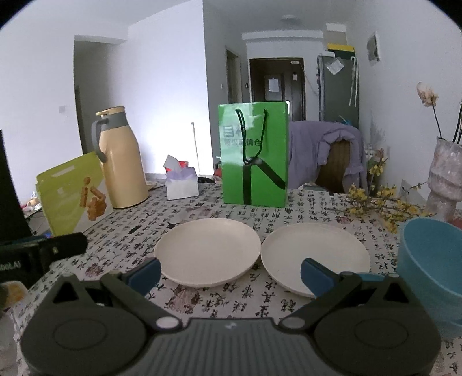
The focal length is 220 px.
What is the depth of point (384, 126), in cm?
156.8
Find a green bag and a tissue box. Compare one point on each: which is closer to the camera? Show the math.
Green bag: at (254, 131), depth ~ 51.4 cm
Tissue box: at (180, 183), depth ~ 65.0 cm
Comparison: 51.4 < 65.0
Closer to the camera: green bag
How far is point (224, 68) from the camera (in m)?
2.96
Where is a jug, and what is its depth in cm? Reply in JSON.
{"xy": [114, 141], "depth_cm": 55.6}
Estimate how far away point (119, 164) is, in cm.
58.2
